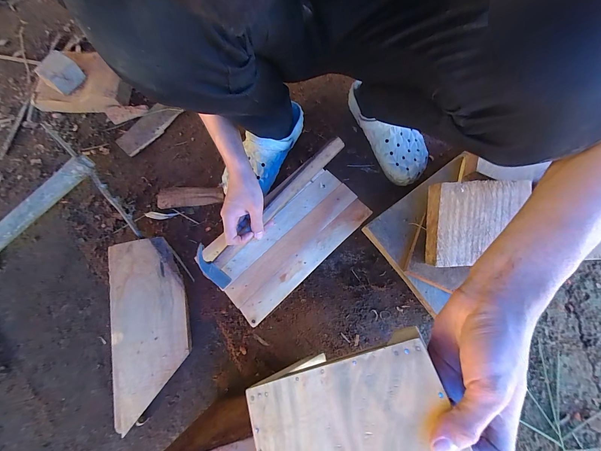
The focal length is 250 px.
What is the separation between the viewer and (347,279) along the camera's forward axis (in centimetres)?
55.7

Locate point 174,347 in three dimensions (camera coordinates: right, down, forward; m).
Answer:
(-0.246, 0.237, 0.495)

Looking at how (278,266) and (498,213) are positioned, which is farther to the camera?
(278,266)

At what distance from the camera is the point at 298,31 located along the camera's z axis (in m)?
0.324

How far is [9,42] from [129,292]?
0.859 m

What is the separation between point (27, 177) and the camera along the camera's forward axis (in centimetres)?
62.9

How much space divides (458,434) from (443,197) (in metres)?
0.293

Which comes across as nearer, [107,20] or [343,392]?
[107,20]

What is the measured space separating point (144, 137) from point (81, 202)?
0.216 metres

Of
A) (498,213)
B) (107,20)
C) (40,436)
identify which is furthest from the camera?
(40,436)

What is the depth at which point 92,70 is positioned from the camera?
2.117ft

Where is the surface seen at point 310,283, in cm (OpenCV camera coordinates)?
(2.2, 12.6, 55.7)

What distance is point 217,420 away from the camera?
0.378 meters

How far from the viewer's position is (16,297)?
56.4cm

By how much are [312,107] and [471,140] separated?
0.491 m

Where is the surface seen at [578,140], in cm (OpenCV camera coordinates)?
(22.3, -6.8, 20.5)

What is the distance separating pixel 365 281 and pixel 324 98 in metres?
0.486

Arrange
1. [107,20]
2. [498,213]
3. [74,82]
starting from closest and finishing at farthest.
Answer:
[107,20] → [498,213] → [74,82]

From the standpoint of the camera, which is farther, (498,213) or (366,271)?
(366,271)

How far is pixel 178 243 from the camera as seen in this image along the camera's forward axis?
58.3cm

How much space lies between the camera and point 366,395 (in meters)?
0.232

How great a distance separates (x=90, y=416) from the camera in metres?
0.494

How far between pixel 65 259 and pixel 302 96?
691 mm
